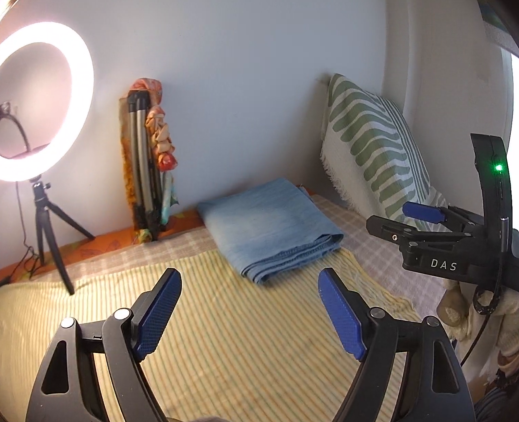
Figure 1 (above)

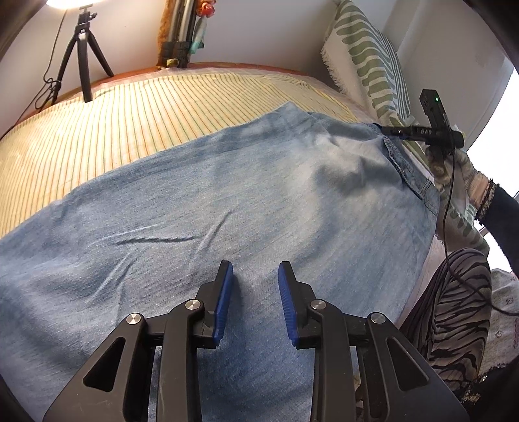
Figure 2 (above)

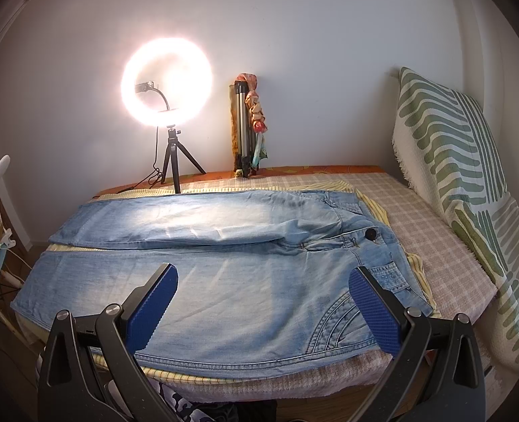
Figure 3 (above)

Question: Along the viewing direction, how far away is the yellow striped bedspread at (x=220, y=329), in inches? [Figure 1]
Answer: About 10.1 inches.

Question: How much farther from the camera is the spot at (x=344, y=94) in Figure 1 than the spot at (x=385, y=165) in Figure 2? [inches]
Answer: 12.0 inches.

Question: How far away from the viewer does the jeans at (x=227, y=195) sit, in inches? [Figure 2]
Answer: About 6.6 inches.

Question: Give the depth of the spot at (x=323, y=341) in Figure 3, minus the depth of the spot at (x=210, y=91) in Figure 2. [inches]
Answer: -3.6 inches.

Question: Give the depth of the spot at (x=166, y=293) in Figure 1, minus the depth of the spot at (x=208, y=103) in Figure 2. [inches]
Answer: -7.3 inches.

